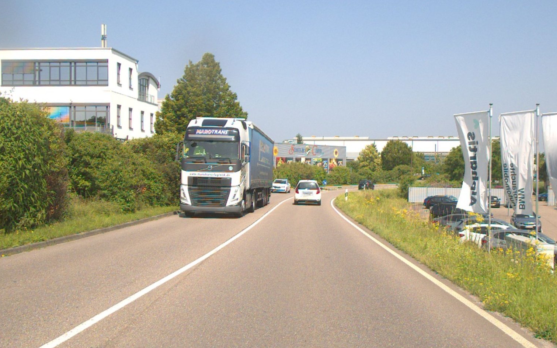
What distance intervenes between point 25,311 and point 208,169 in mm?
16868

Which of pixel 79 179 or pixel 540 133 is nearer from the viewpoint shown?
pixel 540 133

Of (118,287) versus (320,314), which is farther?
(118,287)

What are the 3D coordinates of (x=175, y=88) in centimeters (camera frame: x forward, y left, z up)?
(4780, 817, 650)

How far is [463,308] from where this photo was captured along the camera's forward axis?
720cm

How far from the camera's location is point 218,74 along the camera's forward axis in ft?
159

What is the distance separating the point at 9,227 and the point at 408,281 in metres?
9.98

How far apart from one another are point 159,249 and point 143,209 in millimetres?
11759

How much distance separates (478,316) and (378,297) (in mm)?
1450

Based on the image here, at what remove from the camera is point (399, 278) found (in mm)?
9268

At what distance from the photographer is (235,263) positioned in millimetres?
11060

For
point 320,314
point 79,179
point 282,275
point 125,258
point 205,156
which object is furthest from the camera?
point 205,156

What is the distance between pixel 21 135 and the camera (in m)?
14.8

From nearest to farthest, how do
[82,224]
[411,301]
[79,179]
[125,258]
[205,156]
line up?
[411,301] < [125,258] < [82,224] < [79,179] < [205,156]

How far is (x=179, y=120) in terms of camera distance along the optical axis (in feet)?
158

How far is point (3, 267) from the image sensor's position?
1097 centimetres

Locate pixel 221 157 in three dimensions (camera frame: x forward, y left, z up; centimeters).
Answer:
(2410, 230, 61)

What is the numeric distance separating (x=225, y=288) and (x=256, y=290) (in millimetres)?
481

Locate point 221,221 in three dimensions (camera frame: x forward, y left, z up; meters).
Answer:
(22.35, 2.12, -1.68)

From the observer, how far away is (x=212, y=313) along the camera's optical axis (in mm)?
6897

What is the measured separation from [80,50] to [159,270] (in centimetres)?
5546

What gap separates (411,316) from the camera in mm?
6757

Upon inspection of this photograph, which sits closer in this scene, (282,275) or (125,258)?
(282,275)
